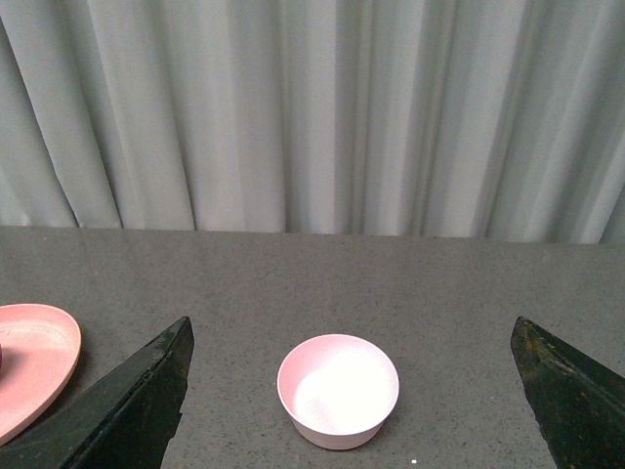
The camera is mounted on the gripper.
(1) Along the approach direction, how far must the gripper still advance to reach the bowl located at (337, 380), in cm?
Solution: Roughly 22.3 cm.
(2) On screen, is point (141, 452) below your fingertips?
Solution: Yes.
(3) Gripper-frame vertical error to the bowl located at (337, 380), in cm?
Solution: Down 28.7 cm.
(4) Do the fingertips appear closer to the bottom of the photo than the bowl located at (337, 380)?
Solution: No.
